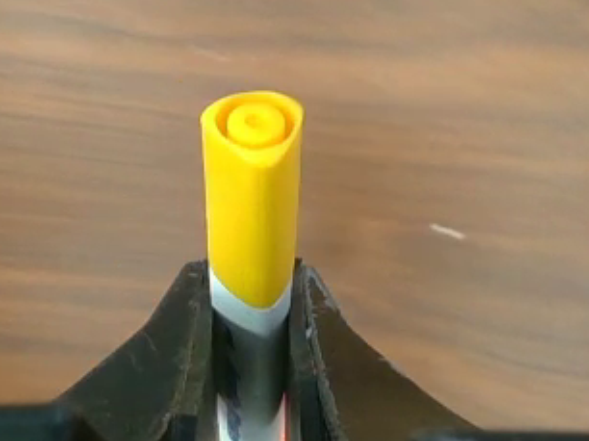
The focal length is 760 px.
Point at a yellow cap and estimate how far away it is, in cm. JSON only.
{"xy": [251, 128], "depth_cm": 9.5}
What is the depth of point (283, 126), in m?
0.09
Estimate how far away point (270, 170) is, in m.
0.09
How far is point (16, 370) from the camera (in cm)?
29.7
